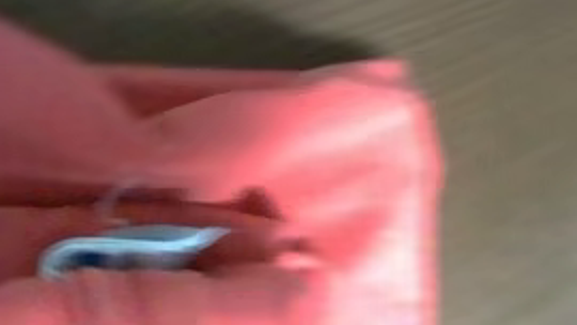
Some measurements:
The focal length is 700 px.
Of the two, the spot at pixel (x=22, y=193) and the spot at pixel (x=528, y=172), which is closest to the camera?
a) the spot at pixel (x=22, y=193)
b) the spot at pixel (x=528, y=172)
Answer:
a
Of the two, the spot at pixel (x=501, y=58) and the spot at pixel (x=216, y=63), which is closest to the camera?
a) the spot at pixel (x=501, y=58)
b) the spot at pixel (x=216, y=63)
Answer:
b
Of the two, the spot at pixel (x=184, y=105) and the spot at pixel (x=413, y=69), which is closest to the camera?
a) the spot at pixel (x=184, y=105)
b) the spot at pixel (x=413, y=69)
Answer:
a
Depth to the spot at pixel (x=563, y=281), please.
a) 25.2 centimetres
b) 110.4 centimetres
c) 52.8 centimetres
Answer:
a
Please give distance of the spot at pixel (x=501, y=58) from the spot at pixel (x=216, y=63).
a) 5.9 centimetres
b) 10.8 centimetres
Answer:
b
In the actual world, the spot at pixel (x=22, y=193) is how far from the spot at pixel (x=563, y=281)?
a) 9.7 centimetres
b) 5.1 centimetres
c) 2.7 centimetres
d) 18.4 centimetres
Answer:
d
